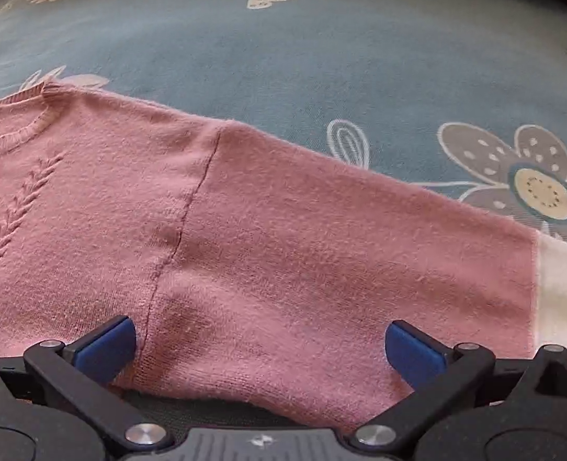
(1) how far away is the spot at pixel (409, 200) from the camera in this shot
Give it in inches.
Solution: Somewhere near 8in.
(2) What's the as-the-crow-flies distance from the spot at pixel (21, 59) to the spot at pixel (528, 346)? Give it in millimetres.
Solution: They're about 520mm apart.
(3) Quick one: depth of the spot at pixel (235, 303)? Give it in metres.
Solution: About 0.16m.
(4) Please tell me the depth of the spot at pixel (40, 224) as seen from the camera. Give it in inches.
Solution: I'd say 8in.
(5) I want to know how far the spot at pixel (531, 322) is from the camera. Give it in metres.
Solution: About 0.16m.
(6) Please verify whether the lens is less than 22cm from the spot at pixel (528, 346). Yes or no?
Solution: Yes
